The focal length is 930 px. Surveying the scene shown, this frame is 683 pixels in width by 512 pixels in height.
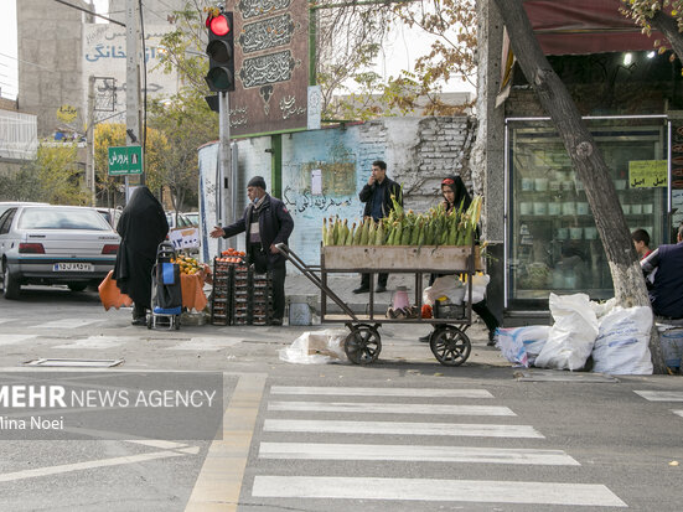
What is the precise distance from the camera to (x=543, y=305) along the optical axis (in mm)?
12786

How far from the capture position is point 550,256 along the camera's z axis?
12952mm

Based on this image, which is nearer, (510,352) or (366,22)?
(510,352)

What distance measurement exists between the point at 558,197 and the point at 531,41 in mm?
3733

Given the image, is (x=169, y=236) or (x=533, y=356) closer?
(x=533, y=356)

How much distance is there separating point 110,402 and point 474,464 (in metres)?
2.76

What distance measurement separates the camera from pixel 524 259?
42.1 ft

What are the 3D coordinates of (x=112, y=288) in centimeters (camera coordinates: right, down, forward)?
(-315, 44, 1275)

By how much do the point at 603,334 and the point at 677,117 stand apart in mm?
4782

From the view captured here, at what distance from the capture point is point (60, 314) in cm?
1426

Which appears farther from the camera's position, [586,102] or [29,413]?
[586,102]

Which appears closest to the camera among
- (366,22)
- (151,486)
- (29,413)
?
(151,486)

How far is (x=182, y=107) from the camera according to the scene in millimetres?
40028

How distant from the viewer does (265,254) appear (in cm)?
1265

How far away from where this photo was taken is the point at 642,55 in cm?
1247

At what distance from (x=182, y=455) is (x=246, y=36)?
16655 mm

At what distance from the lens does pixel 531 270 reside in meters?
12.9

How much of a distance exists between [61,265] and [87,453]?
451 inches

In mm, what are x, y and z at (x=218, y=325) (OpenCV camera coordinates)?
(-1665, 942, 12625)

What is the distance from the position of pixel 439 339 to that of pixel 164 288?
13.5 ft

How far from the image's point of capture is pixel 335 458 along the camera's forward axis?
527cm

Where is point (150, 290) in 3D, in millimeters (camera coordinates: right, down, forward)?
(-2554, 464, 12444)

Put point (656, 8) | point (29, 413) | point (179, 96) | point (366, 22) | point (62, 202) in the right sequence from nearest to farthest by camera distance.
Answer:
point (29, 413), point (656, 8), point (366, 22), point (179, 96), point (62, 202)
